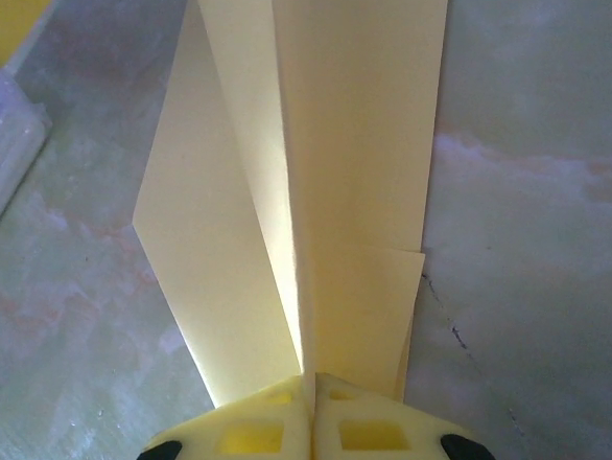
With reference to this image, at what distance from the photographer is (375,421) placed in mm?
70

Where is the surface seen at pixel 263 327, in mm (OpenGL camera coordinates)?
(-11, -26, -109)

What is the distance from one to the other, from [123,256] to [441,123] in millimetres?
110

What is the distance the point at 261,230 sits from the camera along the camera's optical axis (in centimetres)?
11.6

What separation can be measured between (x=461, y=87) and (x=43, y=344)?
0.166 meters

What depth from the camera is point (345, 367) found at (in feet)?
0.311

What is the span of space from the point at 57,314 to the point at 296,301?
0.103 meters

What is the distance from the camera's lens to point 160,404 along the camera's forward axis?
0.119 metres

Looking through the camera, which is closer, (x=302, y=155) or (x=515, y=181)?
(x=515, y=181)

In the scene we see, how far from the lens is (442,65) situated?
10.1 centimetres

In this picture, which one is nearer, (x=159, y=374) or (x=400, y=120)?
(x=400, y=120)

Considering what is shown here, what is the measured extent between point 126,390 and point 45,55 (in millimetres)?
170

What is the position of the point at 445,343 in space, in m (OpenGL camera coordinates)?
(0.030, -0.024, -0.086)

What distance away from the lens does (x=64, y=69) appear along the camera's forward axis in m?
0.187

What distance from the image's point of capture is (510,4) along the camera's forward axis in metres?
0.096

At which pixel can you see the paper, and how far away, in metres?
(353, 141), 0.106 metres

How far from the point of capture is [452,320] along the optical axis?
0.087m

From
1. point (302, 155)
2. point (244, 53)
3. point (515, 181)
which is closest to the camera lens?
point (515, 181)
